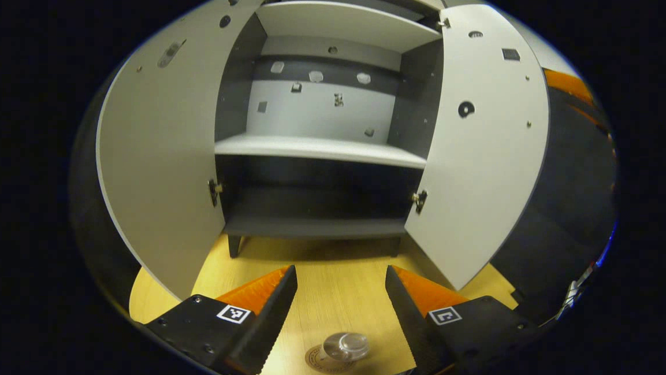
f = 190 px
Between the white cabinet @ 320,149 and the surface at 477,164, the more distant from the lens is the white cabinet @ 320,149.
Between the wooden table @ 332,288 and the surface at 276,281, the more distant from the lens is the wooden table @ 332,288.
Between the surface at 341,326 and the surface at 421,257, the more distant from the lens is the surface at 421,257.
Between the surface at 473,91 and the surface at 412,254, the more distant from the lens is the surface at 412,254.
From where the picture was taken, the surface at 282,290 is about 10.6 centimeters away.
